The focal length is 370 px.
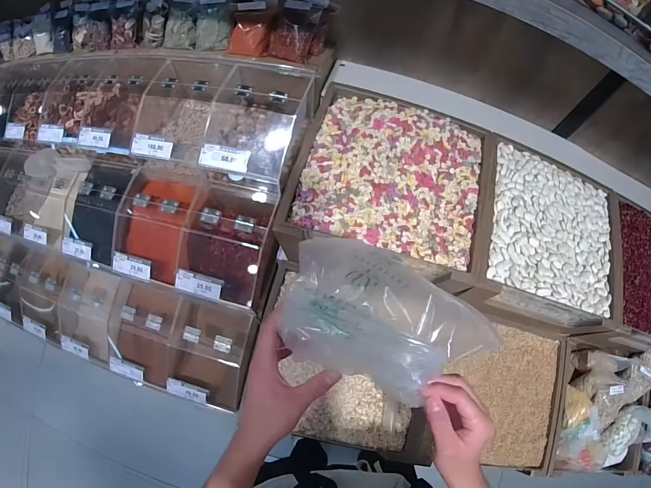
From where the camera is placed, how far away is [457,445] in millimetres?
320

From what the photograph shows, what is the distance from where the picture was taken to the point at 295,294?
0.363 meters

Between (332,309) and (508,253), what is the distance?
1.292 feet

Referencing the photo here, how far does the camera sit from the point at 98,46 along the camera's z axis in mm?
690

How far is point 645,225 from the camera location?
651mm

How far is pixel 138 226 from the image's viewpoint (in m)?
0.756

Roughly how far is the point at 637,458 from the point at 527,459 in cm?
40.6

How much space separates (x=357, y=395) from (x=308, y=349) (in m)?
0.348

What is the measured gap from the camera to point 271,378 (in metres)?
0.363

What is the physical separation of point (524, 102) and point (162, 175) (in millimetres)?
827

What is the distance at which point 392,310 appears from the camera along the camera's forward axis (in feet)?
1.196

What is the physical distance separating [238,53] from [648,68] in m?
0.727

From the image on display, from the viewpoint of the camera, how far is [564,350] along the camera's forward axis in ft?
2.342

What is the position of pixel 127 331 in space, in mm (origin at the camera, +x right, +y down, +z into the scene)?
(-472, 190, 766)

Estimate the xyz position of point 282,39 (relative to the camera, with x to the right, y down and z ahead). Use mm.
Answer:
(-95, -420, 672)

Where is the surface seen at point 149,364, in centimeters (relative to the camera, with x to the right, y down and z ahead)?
(-41.8, 26.8, 76.1)

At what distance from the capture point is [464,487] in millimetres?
323
